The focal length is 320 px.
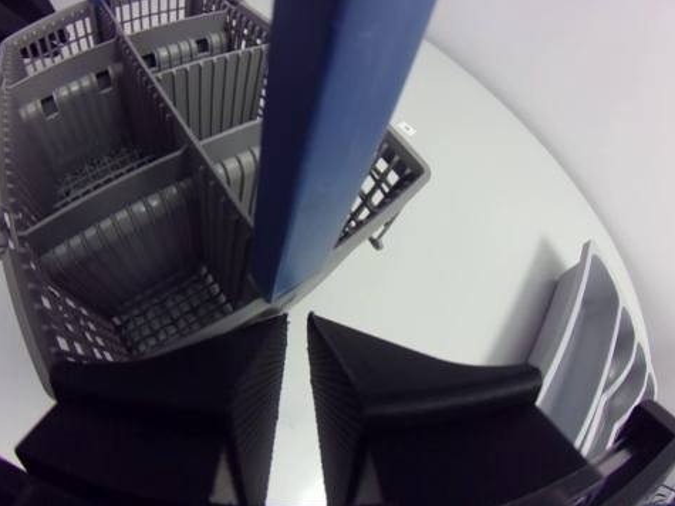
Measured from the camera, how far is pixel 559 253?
0.335 metres

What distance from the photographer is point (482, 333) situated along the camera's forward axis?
24.8 cm

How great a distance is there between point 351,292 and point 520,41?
0.481m

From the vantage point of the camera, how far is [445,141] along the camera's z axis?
1.104 ft

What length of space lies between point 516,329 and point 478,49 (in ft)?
1.457

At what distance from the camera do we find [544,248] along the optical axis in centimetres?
32.7

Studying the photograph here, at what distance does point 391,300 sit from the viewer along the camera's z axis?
0.761ft

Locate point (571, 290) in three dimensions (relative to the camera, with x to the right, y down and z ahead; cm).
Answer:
(22.4, 3.8, 24.7)

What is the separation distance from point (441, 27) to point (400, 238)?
43.8 cm

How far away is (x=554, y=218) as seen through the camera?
36.3 cm

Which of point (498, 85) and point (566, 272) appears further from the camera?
point (498, 85)

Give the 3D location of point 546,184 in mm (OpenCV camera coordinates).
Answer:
(306, -94, 391)

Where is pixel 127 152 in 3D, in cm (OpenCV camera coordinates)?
(-16.3, -7.8, 20.5)

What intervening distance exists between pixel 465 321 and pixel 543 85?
423mm

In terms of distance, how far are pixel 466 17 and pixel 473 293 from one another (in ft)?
1.485

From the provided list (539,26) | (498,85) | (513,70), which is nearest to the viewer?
(539,26)

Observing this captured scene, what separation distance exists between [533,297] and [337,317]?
0.708 feet

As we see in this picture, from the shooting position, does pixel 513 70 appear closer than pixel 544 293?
No

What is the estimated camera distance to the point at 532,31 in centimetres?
34.5

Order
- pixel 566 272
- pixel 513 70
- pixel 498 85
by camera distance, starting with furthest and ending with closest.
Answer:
pixel 498 85, pixel 513 70, pixel 566 272

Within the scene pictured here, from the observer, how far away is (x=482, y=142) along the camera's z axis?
1.198 ft

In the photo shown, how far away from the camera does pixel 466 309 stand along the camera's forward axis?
0.827 ft

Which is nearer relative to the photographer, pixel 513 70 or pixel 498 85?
pixel 513 70
